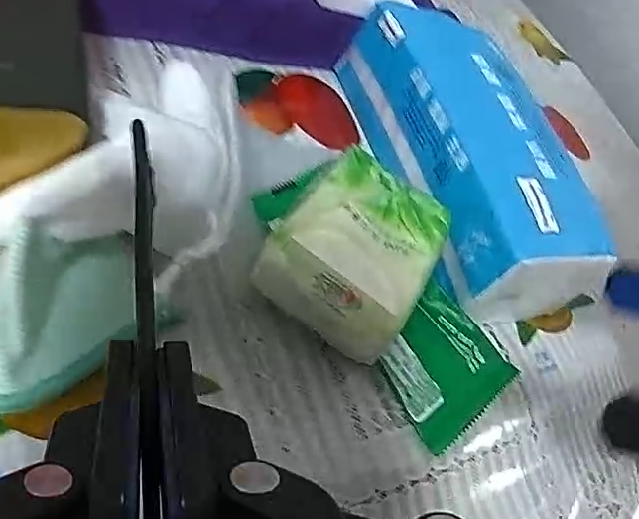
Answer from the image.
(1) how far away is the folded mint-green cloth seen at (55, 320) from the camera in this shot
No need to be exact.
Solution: Looks like 17 cm.
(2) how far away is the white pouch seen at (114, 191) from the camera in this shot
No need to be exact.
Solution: Looks like 14 cm.
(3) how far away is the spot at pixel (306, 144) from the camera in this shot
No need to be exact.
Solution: Looks like 29 cm.
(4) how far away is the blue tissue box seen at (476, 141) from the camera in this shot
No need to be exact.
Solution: Looks like 26 cm.
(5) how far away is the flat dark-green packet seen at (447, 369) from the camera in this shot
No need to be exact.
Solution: Looks like 24 cm.
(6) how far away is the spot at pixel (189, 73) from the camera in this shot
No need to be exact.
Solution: Looks like 21 cm.
